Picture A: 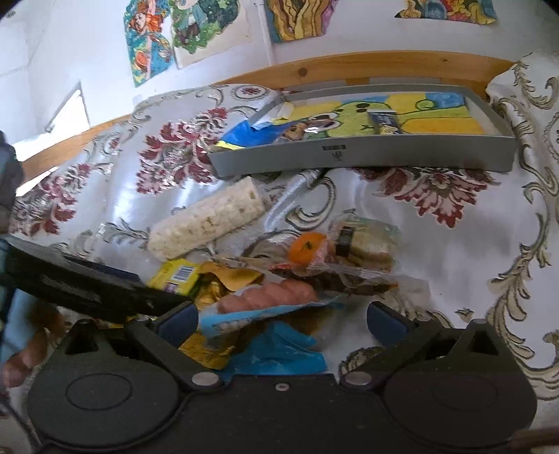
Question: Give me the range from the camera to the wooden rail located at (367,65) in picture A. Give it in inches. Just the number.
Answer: 15.4

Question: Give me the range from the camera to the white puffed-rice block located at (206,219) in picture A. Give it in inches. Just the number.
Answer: 9.3

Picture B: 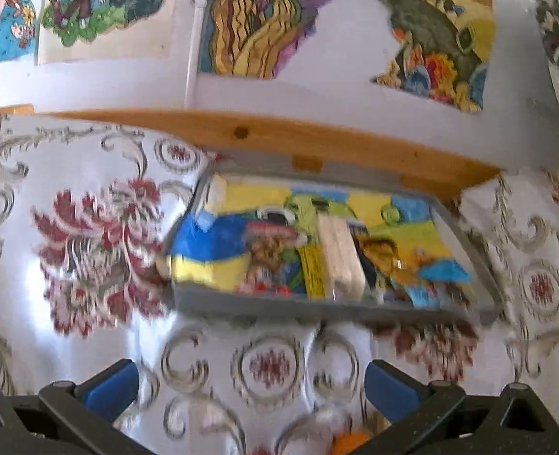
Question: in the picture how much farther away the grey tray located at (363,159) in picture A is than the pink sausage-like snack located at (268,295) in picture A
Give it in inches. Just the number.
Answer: 2.9

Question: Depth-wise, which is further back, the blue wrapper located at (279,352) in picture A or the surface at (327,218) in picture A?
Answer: surface at (327,218) in picture A

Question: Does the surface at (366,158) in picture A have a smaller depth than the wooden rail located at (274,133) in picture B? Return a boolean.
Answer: True

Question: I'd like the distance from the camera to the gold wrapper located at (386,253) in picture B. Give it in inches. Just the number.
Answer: 15.2

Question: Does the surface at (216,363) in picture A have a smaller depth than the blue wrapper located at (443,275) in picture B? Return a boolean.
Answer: True

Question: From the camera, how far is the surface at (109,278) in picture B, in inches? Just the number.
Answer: 11.5

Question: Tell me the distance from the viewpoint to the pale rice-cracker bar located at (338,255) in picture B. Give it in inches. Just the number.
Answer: 13.4

